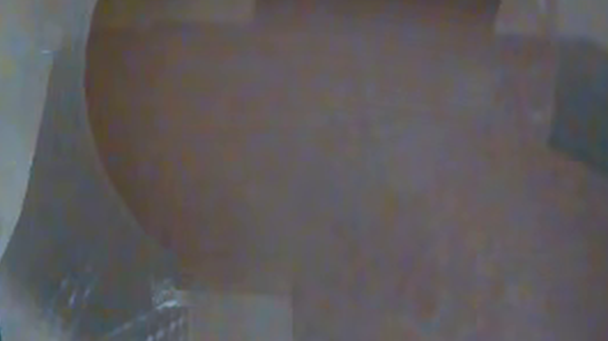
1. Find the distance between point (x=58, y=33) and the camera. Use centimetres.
Close to 8.1 centimetres.
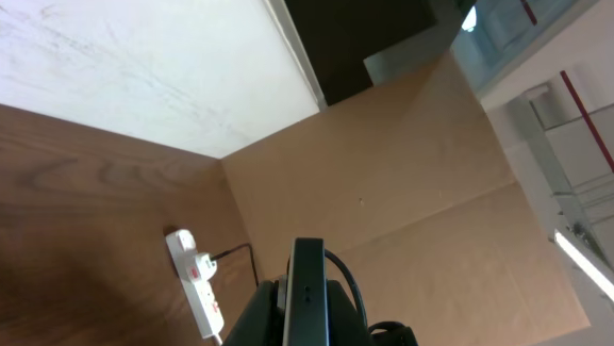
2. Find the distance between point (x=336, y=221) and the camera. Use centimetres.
Close to 100.7 centimetres.
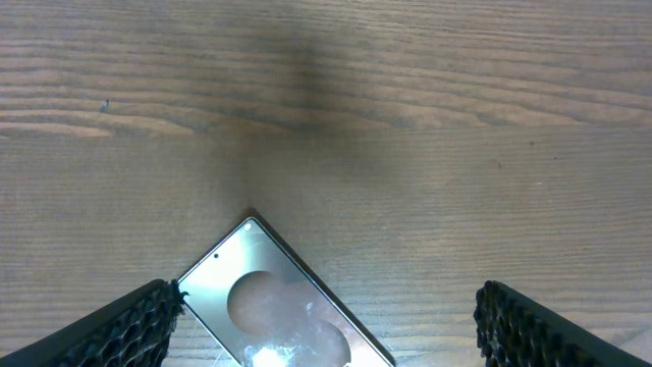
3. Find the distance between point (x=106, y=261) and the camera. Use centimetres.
Close to 23.8 centimetres.
